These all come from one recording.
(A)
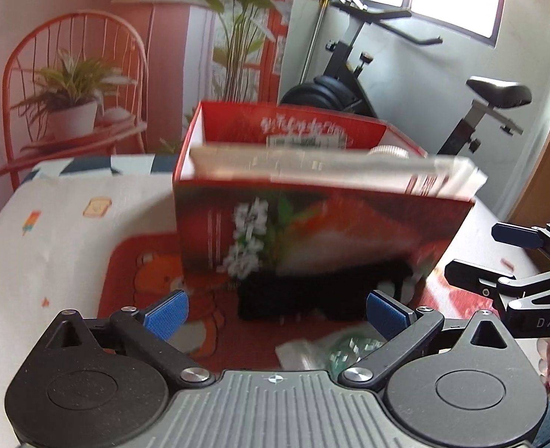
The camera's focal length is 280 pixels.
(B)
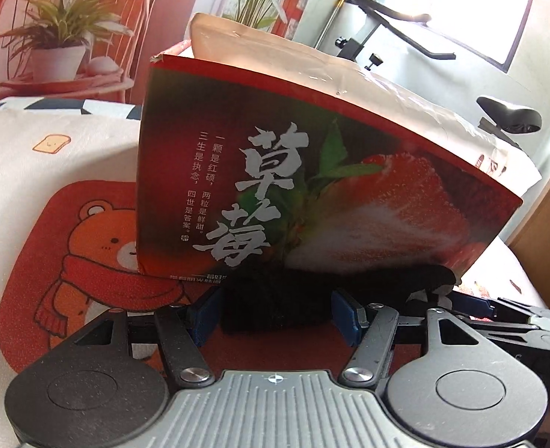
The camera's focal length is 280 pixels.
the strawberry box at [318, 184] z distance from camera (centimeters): 14
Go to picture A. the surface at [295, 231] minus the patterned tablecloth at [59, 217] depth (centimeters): -7
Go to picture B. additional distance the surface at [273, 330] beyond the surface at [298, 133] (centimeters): 5
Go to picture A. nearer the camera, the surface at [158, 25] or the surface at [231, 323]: surface at [231, 323]
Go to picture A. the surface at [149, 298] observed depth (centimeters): 25
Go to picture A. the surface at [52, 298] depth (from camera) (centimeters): 22
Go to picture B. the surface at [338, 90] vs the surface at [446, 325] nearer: surface at [446, 325]
